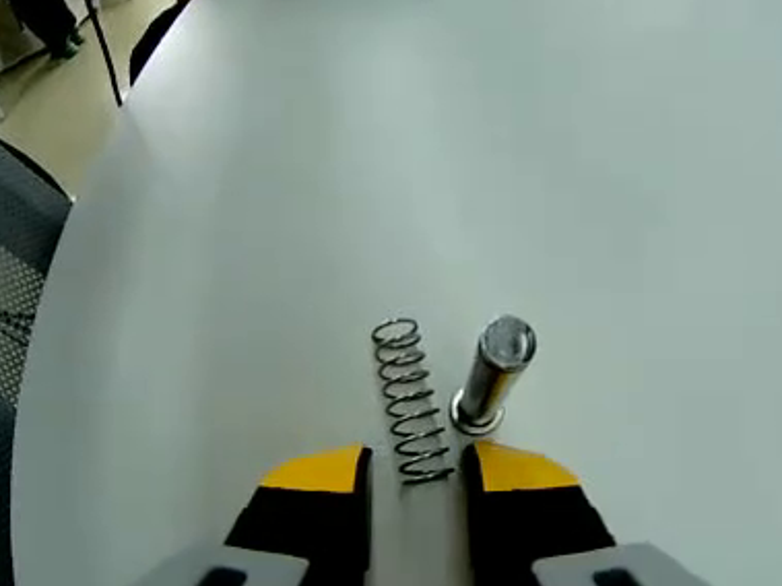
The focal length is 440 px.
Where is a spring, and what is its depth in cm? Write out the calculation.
Pixel: (401, 360)
Edge pixels: (384, 407), (434, 395)
Span in the image = √((434 − 384)² + (407 − 395)²) = 51 px
Physical span ≈ 1.6 cm
Distance = focal length × physical span / span in the image = 440 × 1.6 / 51 = 13.8 cm
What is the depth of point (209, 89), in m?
0.238
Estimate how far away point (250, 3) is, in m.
0.323
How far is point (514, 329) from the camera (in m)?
0.083
